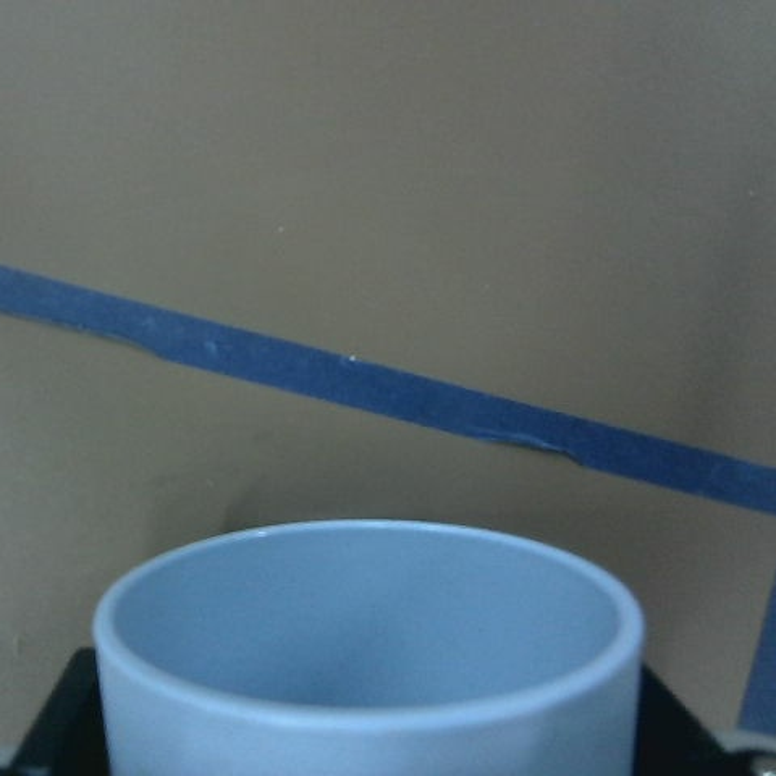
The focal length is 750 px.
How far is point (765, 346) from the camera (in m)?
0.160
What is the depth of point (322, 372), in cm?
15.3
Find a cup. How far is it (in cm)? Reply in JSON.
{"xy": [333, 647], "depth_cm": 14.8}
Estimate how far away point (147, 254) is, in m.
0.150
